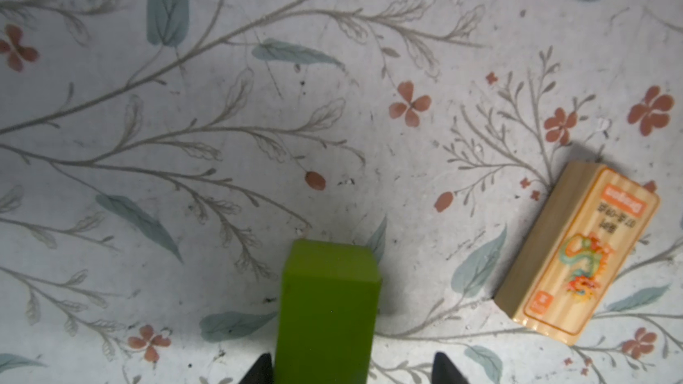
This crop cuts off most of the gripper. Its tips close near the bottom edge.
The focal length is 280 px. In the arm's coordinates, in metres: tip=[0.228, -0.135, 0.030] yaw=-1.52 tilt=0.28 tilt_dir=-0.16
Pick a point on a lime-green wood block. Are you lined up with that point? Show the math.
Lime-green wood block: pixel (323, 328)
Spot straight below the gripper: (349, 372)
Offset right in the picture ≈ -0.008 m
Offset up in the picture ≈ 0.020 m
Picture right, in the arm's axes = (cos(yaw), sin(yaw)) = (cos(-1.52), sin(-1.52)) = (0.051, -0.999)
Picture up, in the arm's axes = (-sin(yaw), cos(yaw)) = (0.999, 0.051)
Move = offset right * picture right + offset up * picture up = -0.008 * (0.051, -0.999) + 0.020 * (0.999, 0.051) = (0.020, 0.009) m
Goal = tip + move = (0.228, -0.135) + (0.020, 0.009) = (0.248, -0.126) m
Length of the move = sqrt(0.020^2 + 0.009^2) = 0.022 m
Lined up (within 0.02 m)? 0.022 >= 0.02, so no
